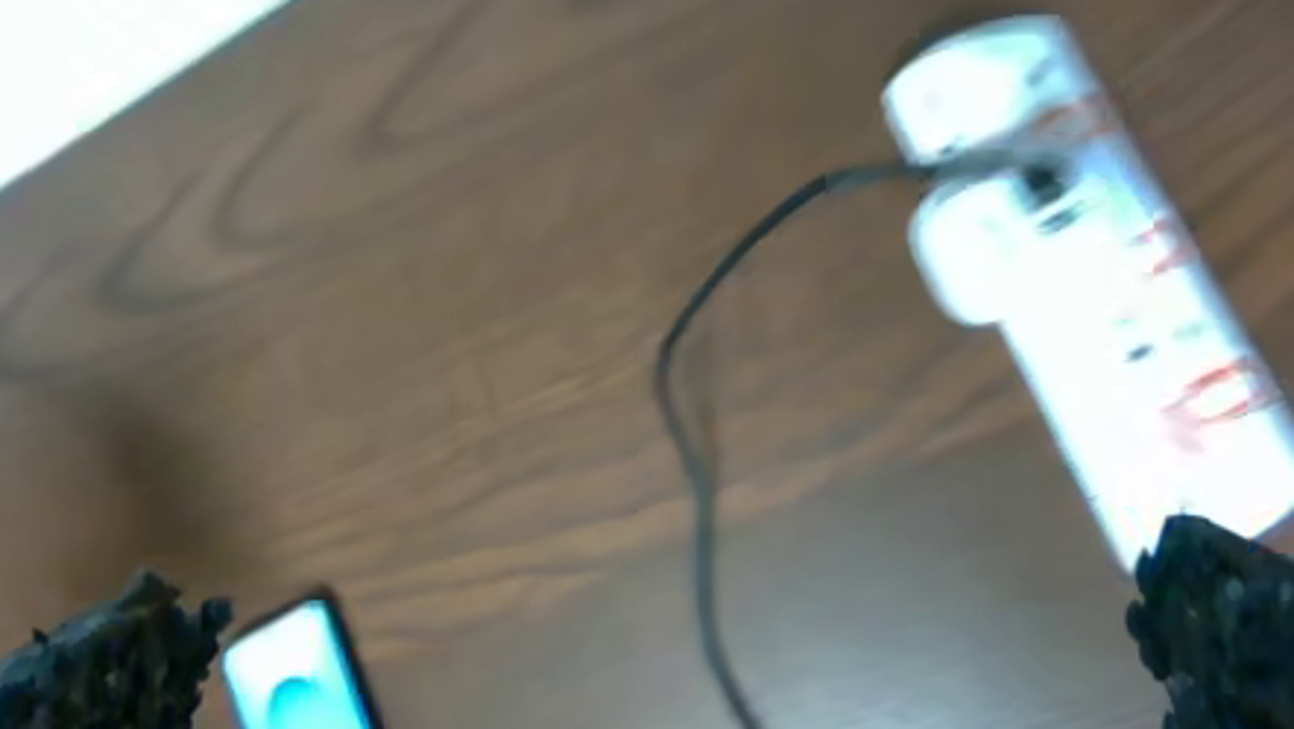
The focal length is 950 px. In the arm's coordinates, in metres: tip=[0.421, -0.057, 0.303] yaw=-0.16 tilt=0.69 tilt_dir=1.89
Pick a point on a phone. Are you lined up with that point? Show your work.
Phone: at (300, 718)
Spot straight below the gripper: (908, 493)
Error right in the image ≈ -0.293 m
Error up in the image ≈ -0.116 m
Image right, in the arm's axes = (cos(yaw), sin(yaw)) = (cos(-0.16), sin(-0.16)) = (0.987, -0.159)
Image up, in the arm's axes = (-sin(yaw), cos(yaw)) = (0.159, 0.987)
Move = error right × image right + error up × image up = -0.293 × (0.987, -0.159) + (-0.116) × (0.159, 0.987) = (-0.308, -0.068) m
Goal = tip + move = (0.421, -0.057) + (-0.308, -0.068) = (0.113, -0.125) m
Distance to move = √((-0.308)² + (-0.068)²) = 0.315 m
Lined up (within 0.02 m)? 0.315 ≥ 0.02, so no
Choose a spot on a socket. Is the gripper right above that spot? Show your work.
Socket: at (1119, 314)
Spot straight below the gripper: (908, 493)
Error right in the image ≈ 0.079 m
Error up in the image ≈ 0.065 m
Image right, in the arm's axes = (cos(yaw), sin(yaw)) = (cos(-0.16), sin(-0.16)) = (0.987, -0.159)
Image up, in the arm's axes = (-sin(yaw), cos(yaw)) = (0.159, 0.987)
Move = error right × image right + error up × image up = 0.079 × (0.987, -0.159) + 0.065 × (0.159, 0.987) = (0.088, 0.052) m
Goal = tip + move = (0.421, -0.057) + (0.088, 0.052) = (0.509, -0.005) m
Distance to move = √(0.088² + 0.052²) = 0.102 m
Lined up (within 0.02 m)? 0.102 ≥ 0.02, so no
